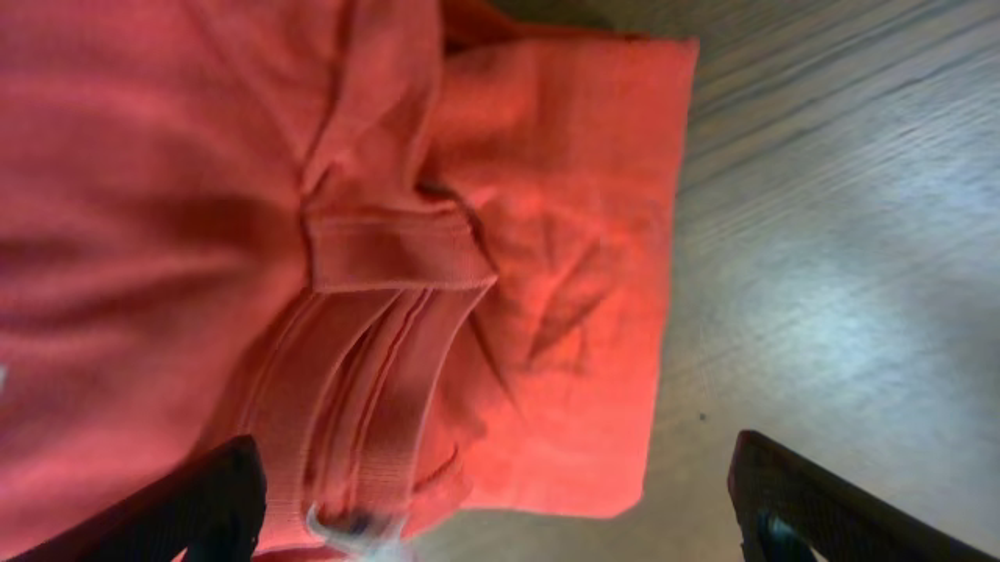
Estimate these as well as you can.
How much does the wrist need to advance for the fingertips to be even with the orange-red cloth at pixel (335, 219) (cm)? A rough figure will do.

8 centimetres

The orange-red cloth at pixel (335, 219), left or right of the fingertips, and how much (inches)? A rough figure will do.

Left by 2 inches

